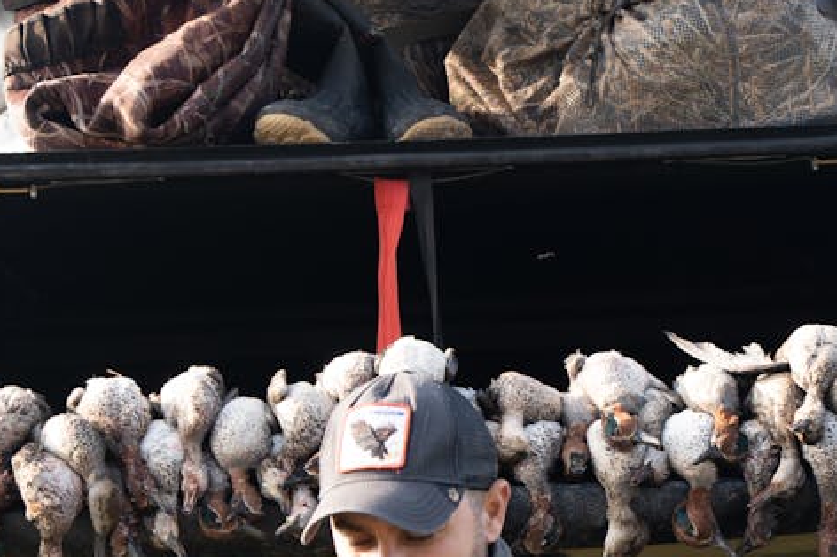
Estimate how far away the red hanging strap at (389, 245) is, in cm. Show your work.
Edges: (392, 179), (392, 344)
Real span ≈ 32.2 cm
Span in the image = 344 - 179 = 165 px
Focal length ≈ 2310 px
Distance from the camera = focal length · real span / span in the image = 2310 · 32.2 / 165 = 450.8 cm
